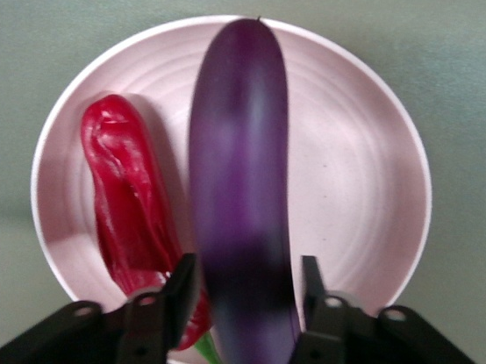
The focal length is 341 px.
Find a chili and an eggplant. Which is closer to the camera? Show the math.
Chili: pixel (126, 198), depth ≈ 15.8 cm
Eggplant: pixel (241, 170), depth ≈ 12.2 cm
Compare the depths: 12.2 < 15.8
Closer to the camera: eggplant
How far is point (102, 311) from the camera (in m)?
0.109
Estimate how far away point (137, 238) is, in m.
0.164
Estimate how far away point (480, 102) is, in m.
0.182
